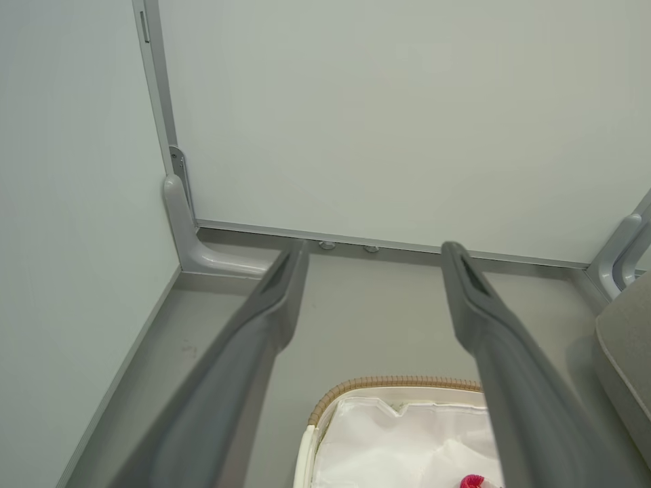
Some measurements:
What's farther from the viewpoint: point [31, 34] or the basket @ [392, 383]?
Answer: basket @ [392, 383]
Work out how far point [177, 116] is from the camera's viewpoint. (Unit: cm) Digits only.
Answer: 58.5
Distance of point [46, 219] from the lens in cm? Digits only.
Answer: 31.5
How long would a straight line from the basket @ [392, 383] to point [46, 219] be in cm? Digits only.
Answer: 40.5
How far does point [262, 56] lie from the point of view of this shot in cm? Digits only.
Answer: 51.5
